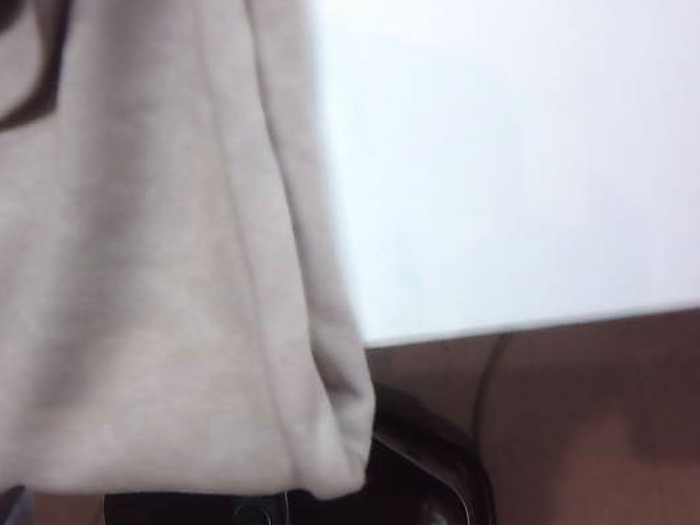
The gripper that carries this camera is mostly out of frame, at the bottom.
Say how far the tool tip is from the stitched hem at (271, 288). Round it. 4 centimetres
